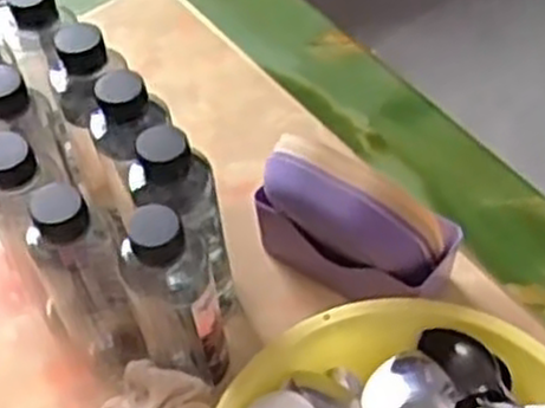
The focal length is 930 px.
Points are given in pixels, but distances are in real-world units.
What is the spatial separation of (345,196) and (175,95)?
0.280 metres

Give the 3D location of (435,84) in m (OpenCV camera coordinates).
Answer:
(0.262, -0.190, 1.517)

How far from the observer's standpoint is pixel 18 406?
2.149 ft

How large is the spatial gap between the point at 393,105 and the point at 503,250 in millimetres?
163

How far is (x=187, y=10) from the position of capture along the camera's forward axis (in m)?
0.882

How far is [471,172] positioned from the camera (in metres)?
0.754

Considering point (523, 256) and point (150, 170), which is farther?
point (523, 256)

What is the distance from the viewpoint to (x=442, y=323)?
2.029ft

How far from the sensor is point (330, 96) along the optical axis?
816 millimetres

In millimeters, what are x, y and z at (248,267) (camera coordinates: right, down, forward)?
(-18, 50, 722)

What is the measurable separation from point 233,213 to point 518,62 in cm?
85.6

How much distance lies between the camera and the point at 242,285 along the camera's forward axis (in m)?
0.719

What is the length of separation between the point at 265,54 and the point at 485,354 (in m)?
0.388

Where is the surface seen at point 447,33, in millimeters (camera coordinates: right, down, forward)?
(308, -296, 1669)

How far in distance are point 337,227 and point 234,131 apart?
206mm

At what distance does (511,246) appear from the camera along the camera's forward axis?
71.6 cm

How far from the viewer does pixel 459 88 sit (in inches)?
58.76

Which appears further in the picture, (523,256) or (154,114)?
(523,256)

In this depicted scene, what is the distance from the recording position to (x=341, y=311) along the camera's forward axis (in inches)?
24.14

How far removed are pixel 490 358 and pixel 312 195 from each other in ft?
0.517
